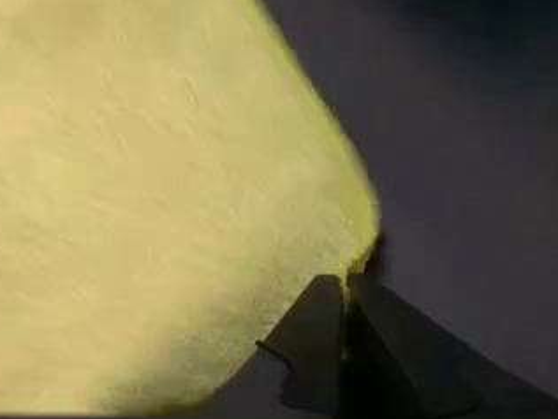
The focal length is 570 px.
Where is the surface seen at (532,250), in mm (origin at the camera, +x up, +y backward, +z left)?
(-8, -114, -51)

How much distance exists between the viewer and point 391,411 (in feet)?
0.244

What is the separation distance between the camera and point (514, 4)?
0.139 metres

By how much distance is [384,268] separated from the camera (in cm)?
12.1

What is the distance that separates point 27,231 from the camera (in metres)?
0.151

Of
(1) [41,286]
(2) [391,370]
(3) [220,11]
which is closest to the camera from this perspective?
(2) [391,370]

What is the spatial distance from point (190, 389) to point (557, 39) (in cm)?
11.5

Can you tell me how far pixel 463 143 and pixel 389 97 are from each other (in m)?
0.022

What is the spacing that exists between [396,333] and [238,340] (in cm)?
5.3

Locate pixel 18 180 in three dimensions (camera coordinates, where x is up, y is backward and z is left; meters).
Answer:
(0.008, -0.159, 0.072)

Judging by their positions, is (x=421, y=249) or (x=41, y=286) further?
(x=41, y=286)

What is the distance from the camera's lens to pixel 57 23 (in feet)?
0.593

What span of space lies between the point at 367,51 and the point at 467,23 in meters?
0.025

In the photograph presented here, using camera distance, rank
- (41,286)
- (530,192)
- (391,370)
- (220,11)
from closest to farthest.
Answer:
(391,370) < (530,192) < (41,286) < (220,11)

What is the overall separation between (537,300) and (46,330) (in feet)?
0.361

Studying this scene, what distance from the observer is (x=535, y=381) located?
10.4 centimetres

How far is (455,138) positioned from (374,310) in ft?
0.190

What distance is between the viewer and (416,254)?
120 mm

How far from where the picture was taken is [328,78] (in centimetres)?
14.5

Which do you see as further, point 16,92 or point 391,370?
point 16,92

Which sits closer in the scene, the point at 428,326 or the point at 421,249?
the point at 428,326

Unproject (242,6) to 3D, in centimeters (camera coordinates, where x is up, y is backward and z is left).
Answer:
(5.8, -16.3, 1.1)

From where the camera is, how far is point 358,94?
14.0 centimetres
